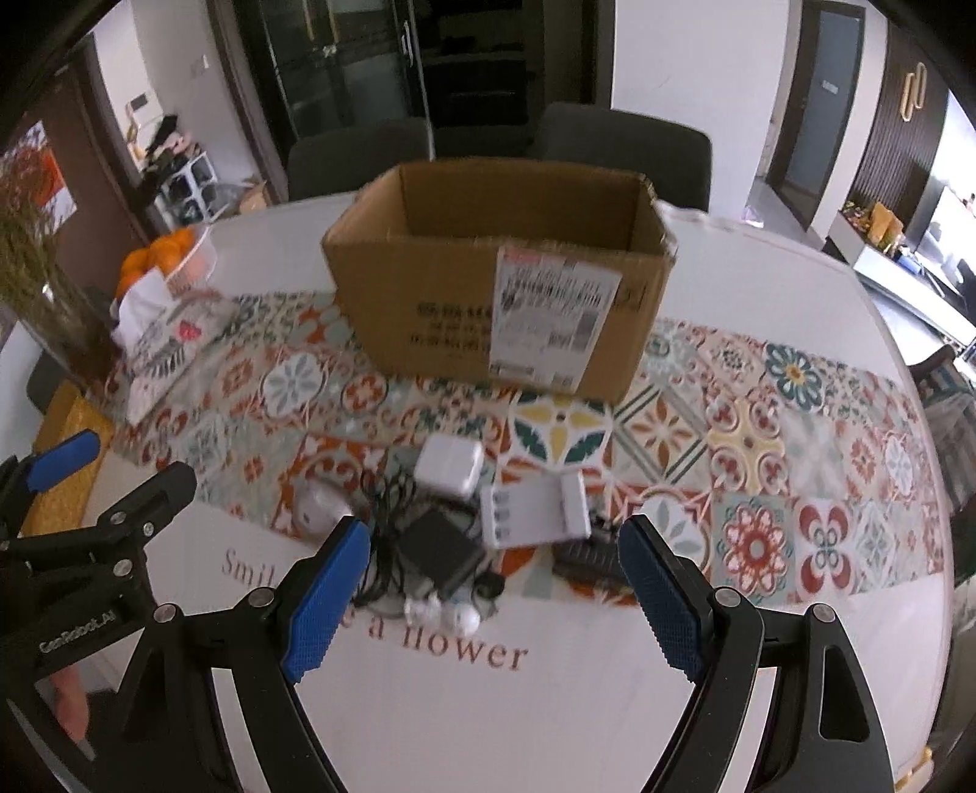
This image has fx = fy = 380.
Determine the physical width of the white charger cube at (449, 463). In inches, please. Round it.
2in
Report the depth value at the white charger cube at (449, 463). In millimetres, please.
273mm
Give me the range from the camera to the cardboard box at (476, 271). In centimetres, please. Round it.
22cm
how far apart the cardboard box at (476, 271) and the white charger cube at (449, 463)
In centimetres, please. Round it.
14cm
